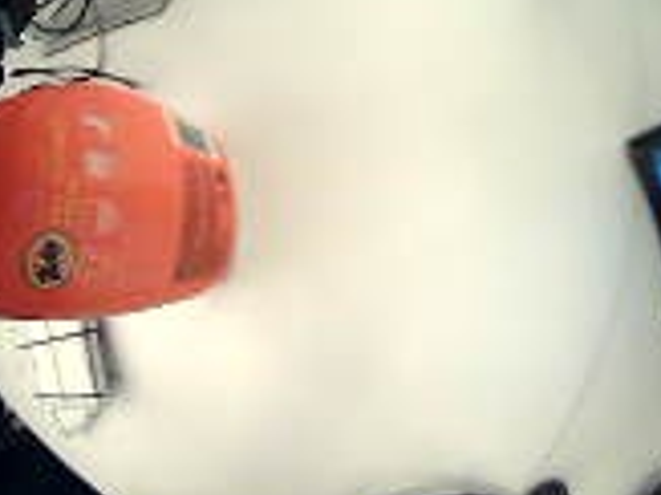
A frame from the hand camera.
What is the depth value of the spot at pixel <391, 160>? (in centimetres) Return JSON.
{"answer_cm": 17.6}
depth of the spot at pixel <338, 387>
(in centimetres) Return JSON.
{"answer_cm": 17.3}
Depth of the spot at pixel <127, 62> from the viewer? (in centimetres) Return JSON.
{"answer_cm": 23.9}
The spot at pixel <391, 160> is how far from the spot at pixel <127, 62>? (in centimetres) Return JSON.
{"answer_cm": 27.1}
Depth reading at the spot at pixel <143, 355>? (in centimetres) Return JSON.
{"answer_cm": 21.0}
